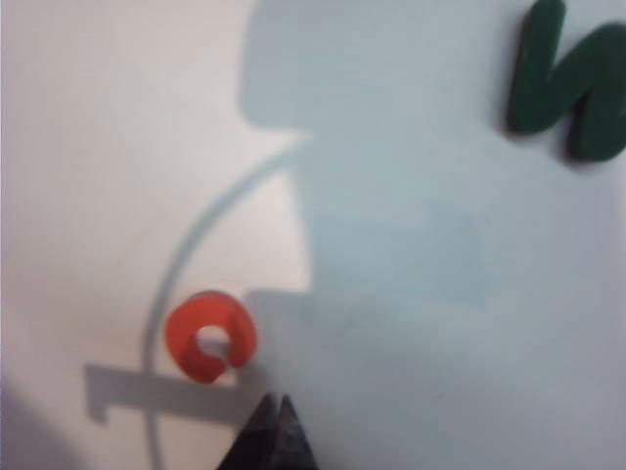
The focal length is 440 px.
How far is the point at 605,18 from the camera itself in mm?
85

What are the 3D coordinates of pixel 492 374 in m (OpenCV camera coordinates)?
(0.040, 0.033, 0.104)

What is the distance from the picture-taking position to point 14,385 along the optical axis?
0.14 m

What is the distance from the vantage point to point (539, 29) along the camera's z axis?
0.275ft

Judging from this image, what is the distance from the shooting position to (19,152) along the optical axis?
0.12 metres

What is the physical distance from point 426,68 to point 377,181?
2.6 cm

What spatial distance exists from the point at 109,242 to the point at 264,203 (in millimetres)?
47

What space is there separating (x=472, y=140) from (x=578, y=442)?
7.3 cm

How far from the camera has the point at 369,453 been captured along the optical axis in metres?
0.12

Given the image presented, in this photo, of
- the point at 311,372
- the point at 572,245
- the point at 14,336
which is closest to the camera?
the point at 572,245

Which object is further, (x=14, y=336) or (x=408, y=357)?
(x=14, y=336)

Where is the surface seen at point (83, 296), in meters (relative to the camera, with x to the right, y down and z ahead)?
(-0.067, 0.018, 0.127)

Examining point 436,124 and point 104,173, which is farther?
point 104,173

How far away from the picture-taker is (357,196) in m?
0.10

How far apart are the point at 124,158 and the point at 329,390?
0.261 feet

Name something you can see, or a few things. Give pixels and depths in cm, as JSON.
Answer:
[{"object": "green letter", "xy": [567, 84], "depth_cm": 8.4}]

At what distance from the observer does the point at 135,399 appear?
0.425 feet

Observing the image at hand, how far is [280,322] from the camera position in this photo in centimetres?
11.4
